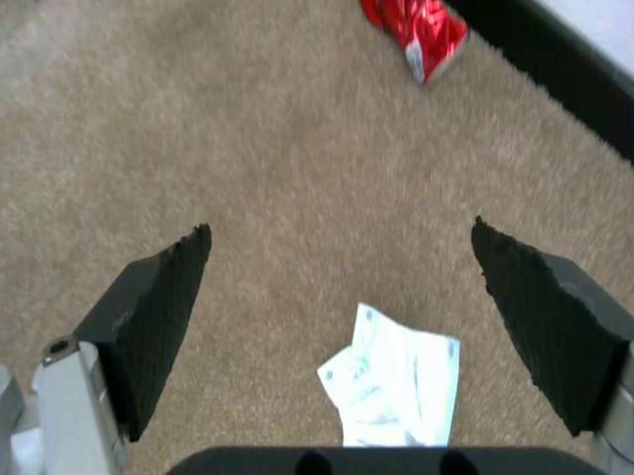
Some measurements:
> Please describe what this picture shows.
Two dark gripper fingers are positioned above a carpeted floor, with a crumpled, pale, sheet-like item between them and a shiny, crushed object near the top edge.
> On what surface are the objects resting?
They are resting on a brown carpet.
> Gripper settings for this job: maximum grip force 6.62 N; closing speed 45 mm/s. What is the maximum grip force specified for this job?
6.62 N
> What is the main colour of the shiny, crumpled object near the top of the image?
It is mainly red.
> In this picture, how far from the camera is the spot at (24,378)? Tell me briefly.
It's roughly 29.9 cm from the lens.
